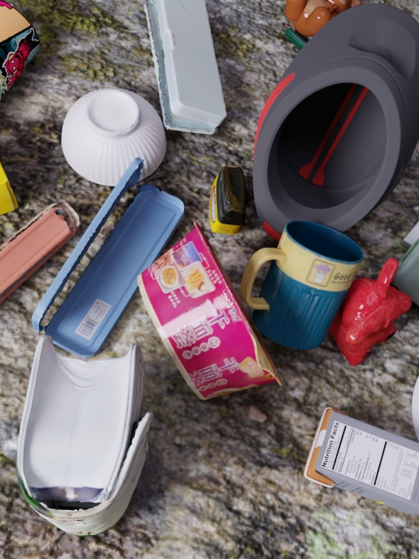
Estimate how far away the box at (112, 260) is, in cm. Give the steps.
Endpoints: (158, 188), (55, 345)
Actual size ≈ 19.5 cm
Size in the image = sqrt((158 - 55)^2 + (345 - 188)^2) = 188 px
Focal length ≈ 710 px
Depth = focal length * actual size / size in the image = 710 * 19.5 / 188 = 73.6 cm
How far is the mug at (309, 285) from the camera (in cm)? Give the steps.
Endpoints: (326, 226), (269, 339)
Actual size ≈ 12.5 cm
Size in the image = sqrt((326 - 269)^2 + (339 - 226)^2) = 127 px
Depth = focal length * actual size / size in the image = 710 * 12.5 / 127 = 69.9 cm
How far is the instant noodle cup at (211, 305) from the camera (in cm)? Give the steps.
Endpoints: (194, 223), (279, 383)
Actual size ≈ 17.6 cm
Size in the image = sqrt((279 - 194)^2 + (383 - 223)^2) = 181 px
Depth = focal length * actual size / size in the image = 710 * 17.6 / 181 = 69.0 cm
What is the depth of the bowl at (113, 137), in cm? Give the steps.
Endpoints: (60, 140), (166, 140)
Actual size ≈ 11.9 cm
Size in the image = 166 - 60 = 106 px
Depth = focal length * actual size / size in the image = 710 * 11.9 / 106 = 79.7 cm
